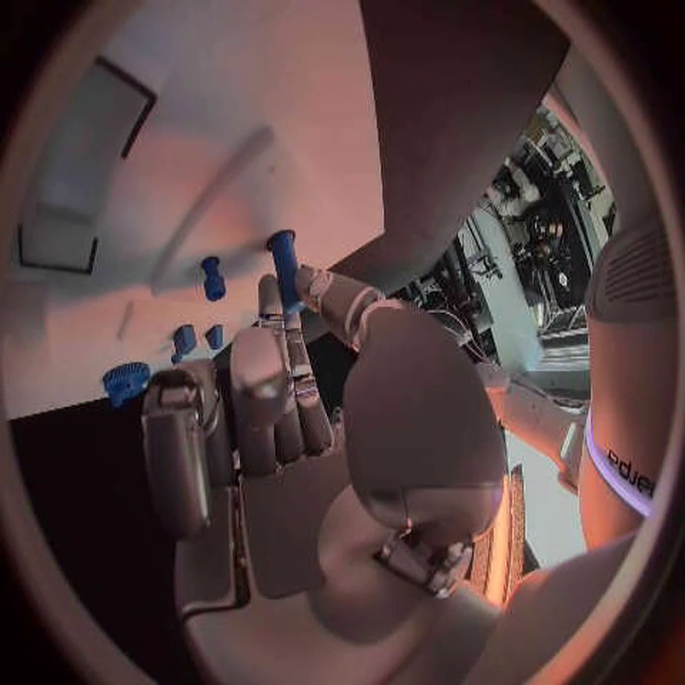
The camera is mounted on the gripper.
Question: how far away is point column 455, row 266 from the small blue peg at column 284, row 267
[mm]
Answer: About 601 mm

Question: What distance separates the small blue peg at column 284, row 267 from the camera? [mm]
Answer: About 117 mm

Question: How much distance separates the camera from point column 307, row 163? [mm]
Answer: About 89 mm

